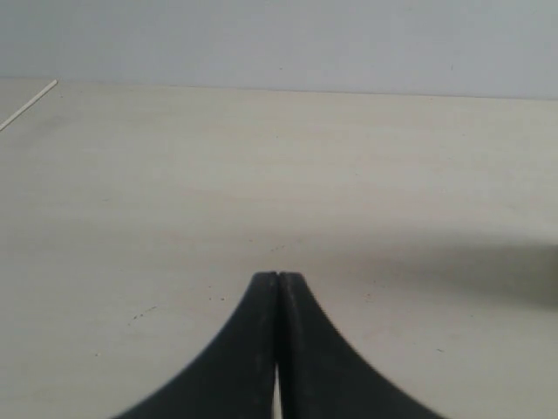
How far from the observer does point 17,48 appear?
64.8 cm

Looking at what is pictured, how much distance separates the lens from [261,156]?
1.671ft

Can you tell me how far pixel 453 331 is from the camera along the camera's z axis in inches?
12.48

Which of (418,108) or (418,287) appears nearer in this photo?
(418,287)

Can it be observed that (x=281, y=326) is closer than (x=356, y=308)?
Yes

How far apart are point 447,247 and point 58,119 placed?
1.661ft

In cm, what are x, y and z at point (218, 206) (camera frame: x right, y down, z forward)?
(-6.0, 1.6, 43.1)

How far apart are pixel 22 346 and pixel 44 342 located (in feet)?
0.049

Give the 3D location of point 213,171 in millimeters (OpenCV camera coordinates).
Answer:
(-72, -21, 482)

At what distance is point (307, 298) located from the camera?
0.099 metres

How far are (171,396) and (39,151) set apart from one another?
20.71 inches

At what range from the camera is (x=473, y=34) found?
1.991 feet

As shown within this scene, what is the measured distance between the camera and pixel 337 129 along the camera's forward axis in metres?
0.570

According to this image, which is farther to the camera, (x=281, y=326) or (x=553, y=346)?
(x=553, y=346)

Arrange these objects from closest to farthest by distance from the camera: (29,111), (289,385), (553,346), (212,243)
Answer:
(289,385) < (553,346) < (212,243) < (29,111)

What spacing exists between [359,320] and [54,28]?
0.591 m

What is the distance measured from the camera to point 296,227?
407mm

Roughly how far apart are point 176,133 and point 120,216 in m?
0.167

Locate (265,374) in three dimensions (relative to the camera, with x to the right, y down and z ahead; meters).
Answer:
(-0.002, 0.030, 0.070)

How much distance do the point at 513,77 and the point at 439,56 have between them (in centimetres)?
11.8

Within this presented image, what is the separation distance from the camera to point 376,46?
622mm

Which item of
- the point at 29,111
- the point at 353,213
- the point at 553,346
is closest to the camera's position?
the point at 553,346

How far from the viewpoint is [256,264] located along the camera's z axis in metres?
0.368
